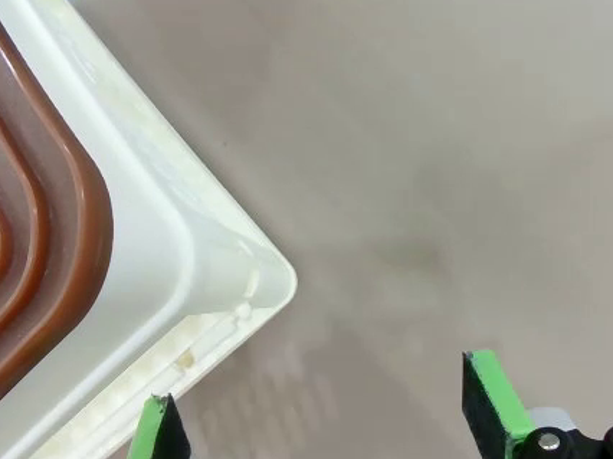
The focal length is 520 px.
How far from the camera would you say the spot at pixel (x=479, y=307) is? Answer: About 0.225 m.
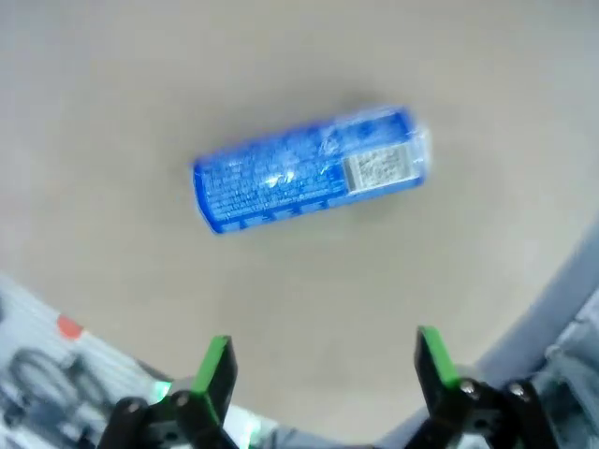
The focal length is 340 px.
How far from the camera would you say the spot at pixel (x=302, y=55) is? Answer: About 0.185 m.
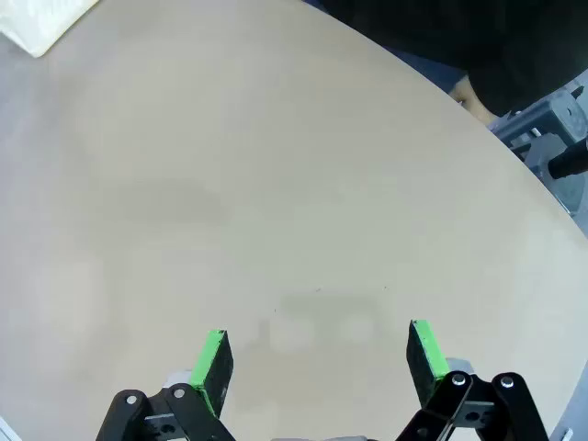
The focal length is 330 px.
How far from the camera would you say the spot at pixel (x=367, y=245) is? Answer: About 0.254 m.
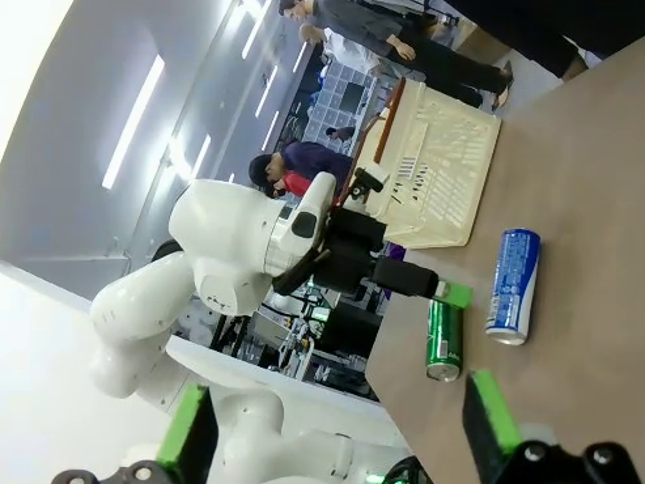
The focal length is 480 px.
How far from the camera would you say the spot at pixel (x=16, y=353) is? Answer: About 1.287 m.
